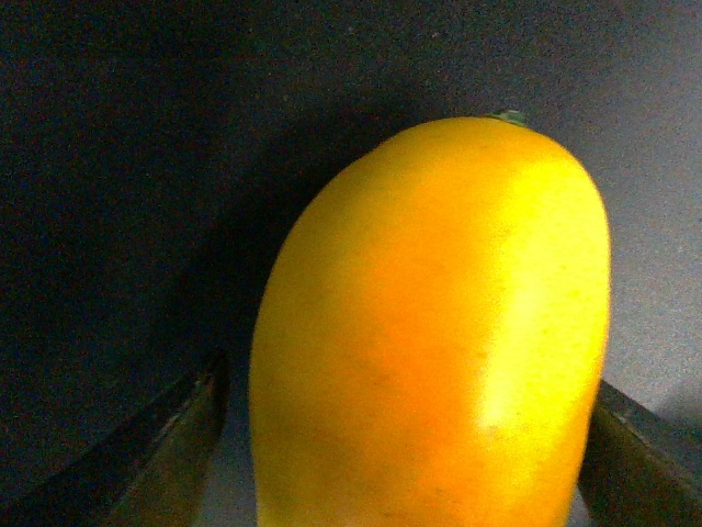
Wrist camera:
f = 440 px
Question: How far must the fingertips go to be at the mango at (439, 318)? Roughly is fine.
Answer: It measures 4cm.

